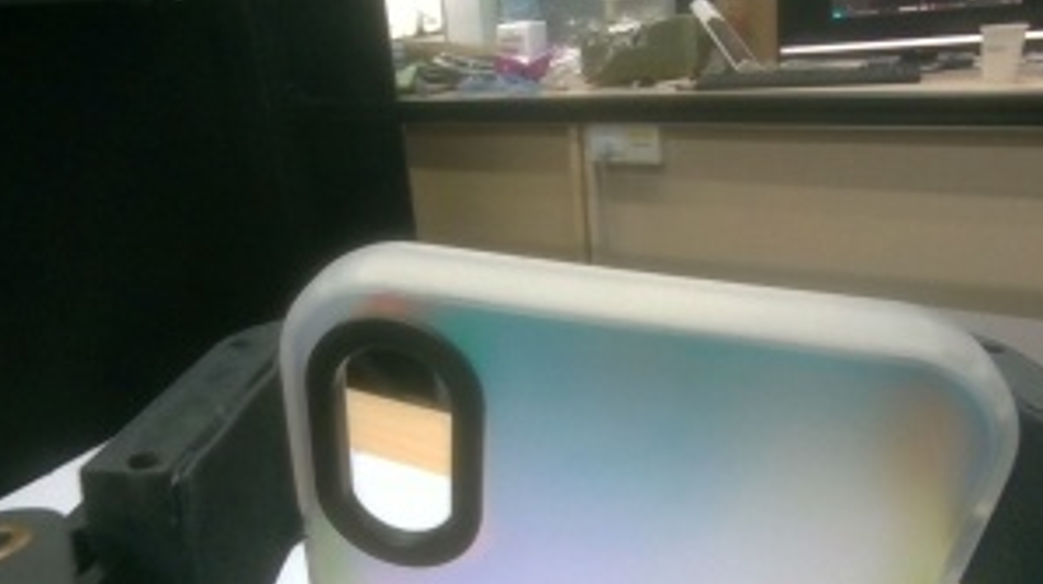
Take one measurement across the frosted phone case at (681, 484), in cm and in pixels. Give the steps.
Physical span ≈ 7.1 cm
Edges: (295, 484), (1002, 484)
Apparent span = 1002 - 295 = 707 px
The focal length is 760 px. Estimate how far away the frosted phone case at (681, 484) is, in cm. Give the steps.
Distance from the camera = focal length × physical span / apparent span = 760 × 7.1 / 707 = 7.6 cm
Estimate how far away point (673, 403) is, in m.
0.07
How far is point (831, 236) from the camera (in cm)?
153.0
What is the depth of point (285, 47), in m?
1.47
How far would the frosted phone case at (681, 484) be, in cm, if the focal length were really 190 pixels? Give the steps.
Distance from the camera = focal length × physical span / apparent span = 190 × 7.1 / 707 = 1.9 cm
